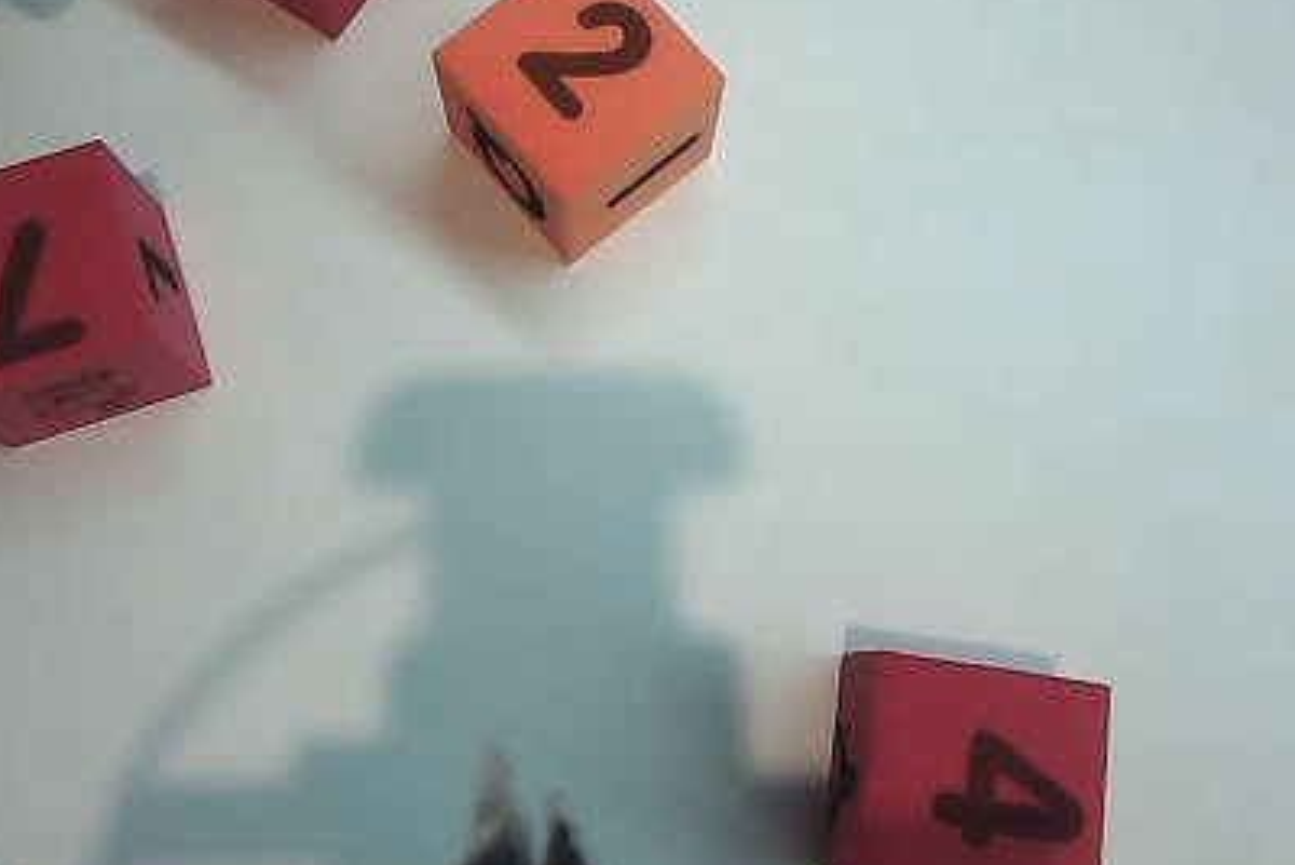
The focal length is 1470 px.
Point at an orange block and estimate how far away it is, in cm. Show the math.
Location: (581, 95)
Endpoints: (498, 2), (664, 189)
Span in the image = √((664 - 498)² + (189 - 2)²) = 250 px
True span ≈ 6.4 cm
Depth = focal length · true span / span in the image = 1470 · 6.4 / 250 = 37.6 cm
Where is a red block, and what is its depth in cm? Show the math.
Location: (50, 322)
Endpoints: (3, 171), (78, 426)
Span in the image = √((78 - 3)² + (426 - 171)²) = 266 px
True span ≈ 6.5 cm
Depth = focal length · true span / span in the image = 1470 · 6.5 / 266 = 35.9 cm
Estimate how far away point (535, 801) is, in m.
0.353
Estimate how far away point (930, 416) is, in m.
0.384
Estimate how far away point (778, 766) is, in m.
0.358
